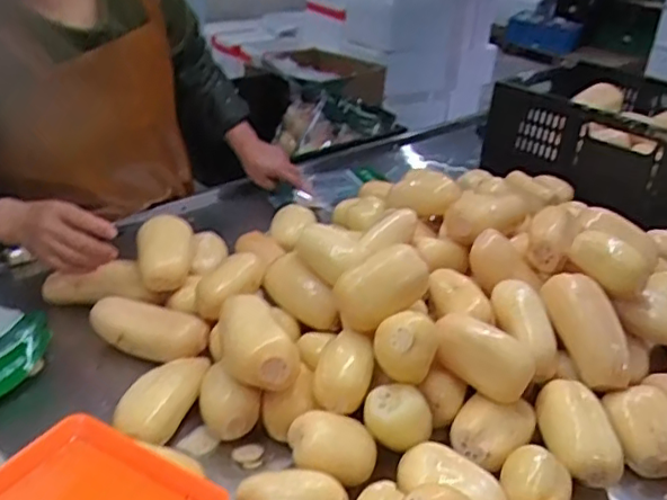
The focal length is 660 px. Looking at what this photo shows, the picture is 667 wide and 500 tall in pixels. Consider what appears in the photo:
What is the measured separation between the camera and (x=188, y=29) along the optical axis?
1.112 meters

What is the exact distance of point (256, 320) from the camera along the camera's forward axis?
73.9 cm

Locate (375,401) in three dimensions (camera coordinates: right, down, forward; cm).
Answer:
(4.6, 16.4, 71.1)

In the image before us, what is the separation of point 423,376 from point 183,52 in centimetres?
70.8

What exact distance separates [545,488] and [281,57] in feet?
6.616

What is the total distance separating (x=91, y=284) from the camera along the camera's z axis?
0.901 m

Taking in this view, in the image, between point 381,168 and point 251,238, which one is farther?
point 381,168

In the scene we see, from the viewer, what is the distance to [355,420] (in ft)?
2.385

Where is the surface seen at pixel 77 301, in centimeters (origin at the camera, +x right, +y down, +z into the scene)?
(-35.6, 7.1, 91.1)

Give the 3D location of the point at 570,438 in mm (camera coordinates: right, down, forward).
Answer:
(258, 206, 714)

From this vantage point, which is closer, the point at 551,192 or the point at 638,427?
the point at 638,427

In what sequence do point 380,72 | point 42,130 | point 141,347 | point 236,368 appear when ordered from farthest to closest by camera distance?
point 380,72, point 42,130, point 141,347, point 236,368

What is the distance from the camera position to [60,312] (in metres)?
0.925

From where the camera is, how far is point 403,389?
2.332ft

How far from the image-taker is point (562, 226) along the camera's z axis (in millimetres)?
892

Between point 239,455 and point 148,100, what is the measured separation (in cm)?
56.7

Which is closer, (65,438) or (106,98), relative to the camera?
(65,438)

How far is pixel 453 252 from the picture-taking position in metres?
0.958

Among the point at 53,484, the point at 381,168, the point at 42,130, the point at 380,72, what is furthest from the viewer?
the point at 380,72

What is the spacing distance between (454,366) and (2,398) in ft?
1.767

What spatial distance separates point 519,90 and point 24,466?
103.4cm

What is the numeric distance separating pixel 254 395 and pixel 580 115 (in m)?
0.834

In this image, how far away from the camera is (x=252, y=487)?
65.4cm
